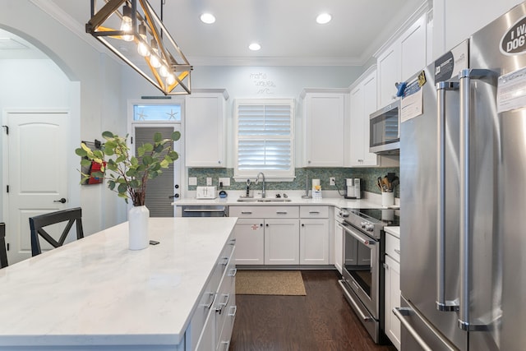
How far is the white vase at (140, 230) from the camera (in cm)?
133.4
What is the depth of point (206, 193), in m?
3.631
